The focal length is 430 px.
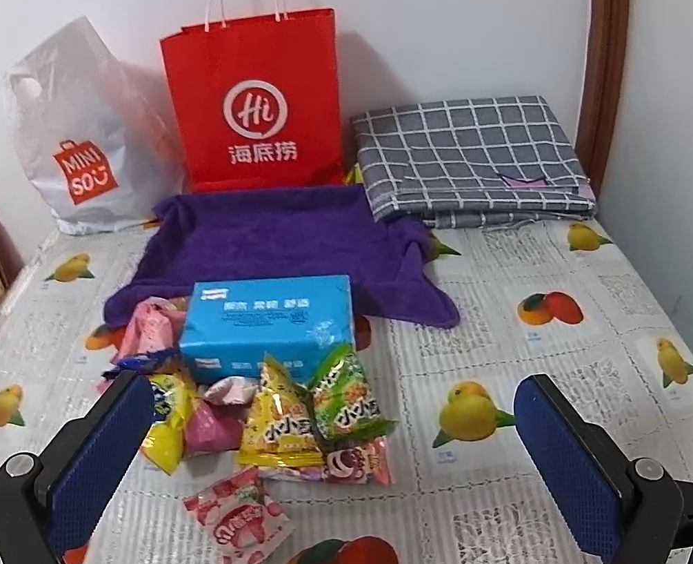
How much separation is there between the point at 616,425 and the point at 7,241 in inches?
45.70

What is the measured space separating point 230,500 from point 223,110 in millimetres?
467

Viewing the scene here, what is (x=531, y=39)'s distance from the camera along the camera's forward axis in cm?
58.8

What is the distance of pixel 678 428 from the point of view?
300 millimetres

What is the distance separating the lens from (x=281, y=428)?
30.8cm

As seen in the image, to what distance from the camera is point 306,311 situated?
37.7 cm

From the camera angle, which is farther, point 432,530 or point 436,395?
point 436,395

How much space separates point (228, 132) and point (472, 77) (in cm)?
41.2

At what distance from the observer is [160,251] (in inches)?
20.19

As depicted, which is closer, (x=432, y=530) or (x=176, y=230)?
(x=432, y=530)

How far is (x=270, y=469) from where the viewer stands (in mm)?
307

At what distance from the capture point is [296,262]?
0.52 m

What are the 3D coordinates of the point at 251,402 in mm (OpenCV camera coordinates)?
(-82, 105, 352)

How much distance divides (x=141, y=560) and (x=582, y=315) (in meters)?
0.49

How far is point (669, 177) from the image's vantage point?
0.51 meters

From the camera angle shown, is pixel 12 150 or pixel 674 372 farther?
pixel 12 150

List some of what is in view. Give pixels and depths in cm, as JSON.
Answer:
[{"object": "purple towel", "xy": [278, 246], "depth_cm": 54.7}, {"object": "pink strawberry packet", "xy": [240, 522], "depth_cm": 27.4}]

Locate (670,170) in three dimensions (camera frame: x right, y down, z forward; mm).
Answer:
(514, -164, 508)
